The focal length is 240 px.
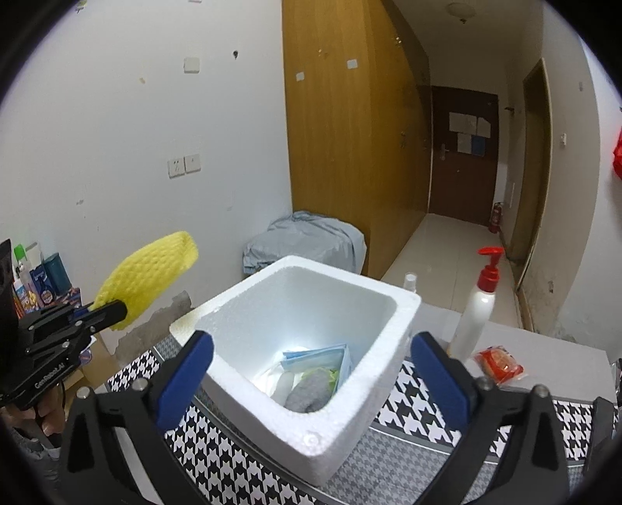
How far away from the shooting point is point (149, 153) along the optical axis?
0.761 meters

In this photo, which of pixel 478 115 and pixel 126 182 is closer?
pixel 126 182

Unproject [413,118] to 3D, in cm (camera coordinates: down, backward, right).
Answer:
(-140.2, -181.9, 98.0)

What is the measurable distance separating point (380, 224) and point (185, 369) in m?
1.591

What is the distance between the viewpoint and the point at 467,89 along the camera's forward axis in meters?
2.141

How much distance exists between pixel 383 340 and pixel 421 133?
284.5cm

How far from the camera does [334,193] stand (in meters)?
1.432

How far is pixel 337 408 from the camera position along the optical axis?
0.121 m

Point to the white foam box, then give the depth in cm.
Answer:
(404,310), 19.6 cm

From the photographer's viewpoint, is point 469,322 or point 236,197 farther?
point 236,197

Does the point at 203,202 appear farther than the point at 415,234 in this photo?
No

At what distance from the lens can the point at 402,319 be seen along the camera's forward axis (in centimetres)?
18.7

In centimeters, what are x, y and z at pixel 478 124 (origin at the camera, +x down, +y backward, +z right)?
(-198.6, -231.5, 236.5)

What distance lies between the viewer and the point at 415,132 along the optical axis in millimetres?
1945

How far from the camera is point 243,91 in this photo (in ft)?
3.349

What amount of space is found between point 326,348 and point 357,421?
14.5cm

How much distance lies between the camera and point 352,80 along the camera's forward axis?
101.0 centimetres

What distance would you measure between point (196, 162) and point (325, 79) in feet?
2.875
